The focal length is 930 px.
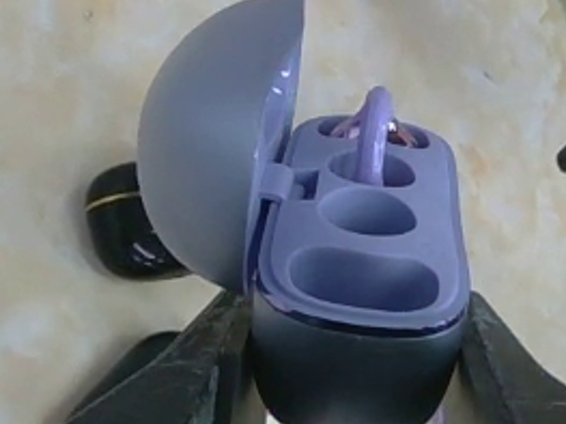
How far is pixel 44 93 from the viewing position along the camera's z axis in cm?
36.0

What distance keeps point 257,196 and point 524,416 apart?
4.4cm

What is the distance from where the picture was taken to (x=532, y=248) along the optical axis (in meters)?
0.471

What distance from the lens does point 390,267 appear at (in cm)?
11.5

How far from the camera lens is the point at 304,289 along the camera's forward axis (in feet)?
0.379

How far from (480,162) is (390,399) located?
1.231 ft

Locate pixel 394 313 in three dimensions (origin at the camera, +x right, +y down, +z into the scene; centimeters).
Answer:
(1.3, 1.2, 10.9)

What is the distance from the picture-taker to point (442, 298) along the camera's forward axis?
0.111 metres

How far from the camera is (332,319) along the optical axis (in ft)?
0.349

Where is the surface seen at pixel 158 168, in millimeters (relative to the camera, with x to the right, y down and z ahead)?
(-15, -5, 114)

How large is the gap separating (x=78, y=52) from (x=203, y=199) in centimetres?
27.8

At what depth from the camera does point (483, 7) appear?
51.8 cm

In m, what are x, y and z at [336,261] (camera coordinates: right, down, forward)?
(0.007, 0.006, 0.115)

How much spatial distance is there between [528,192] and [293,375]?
1.291 ft

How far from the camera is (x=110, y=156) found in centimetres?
36.6

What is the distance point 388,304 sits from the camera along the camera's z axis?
0.116m
